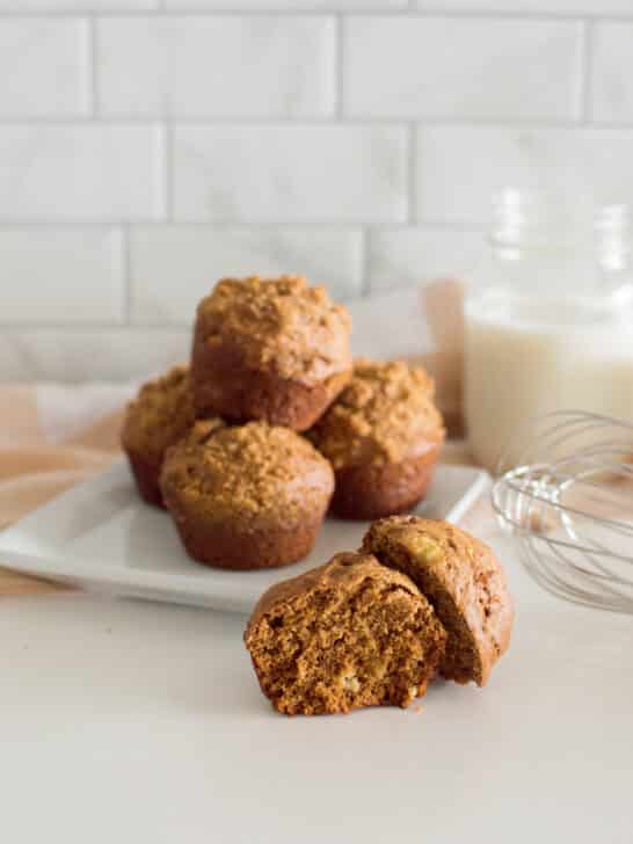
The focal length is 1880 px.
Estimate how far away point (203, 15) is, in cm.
103.6
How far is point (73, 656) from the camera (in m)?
0.74
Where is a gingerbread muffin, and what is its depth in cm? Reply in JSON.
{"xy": [344, 638], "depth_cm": 70.4}
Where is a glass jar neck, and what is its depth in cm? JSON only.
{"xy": [560, 245], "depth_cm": 93.5}
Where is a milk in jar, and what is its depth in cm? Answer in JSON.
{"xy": [546, 339], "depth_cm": 93.0}
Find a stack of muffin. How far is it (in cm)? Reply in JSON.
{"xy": [277, 427], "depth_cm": 81.4}
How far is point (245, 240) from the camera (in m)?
1.08
